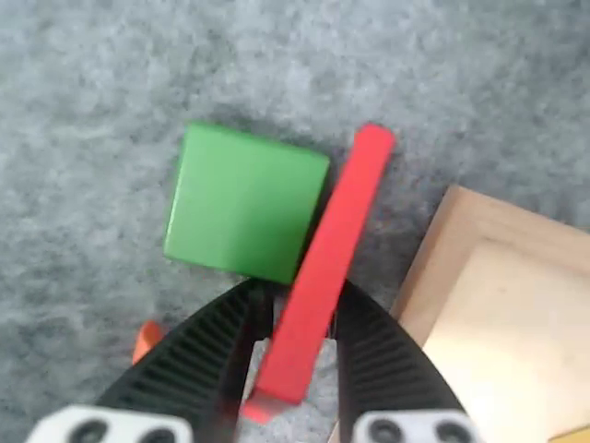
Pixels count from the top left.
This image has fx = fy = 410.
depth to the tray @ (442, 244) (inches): 4.0
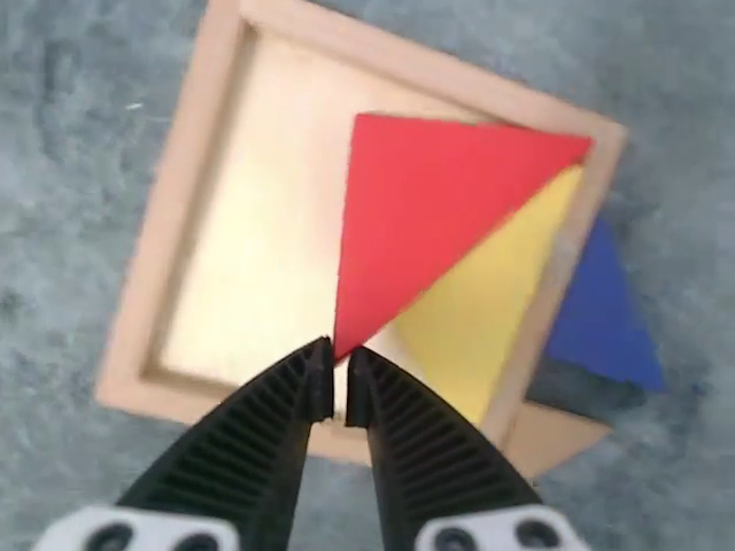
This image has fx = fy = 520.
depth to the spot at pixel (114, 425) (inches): 6.2
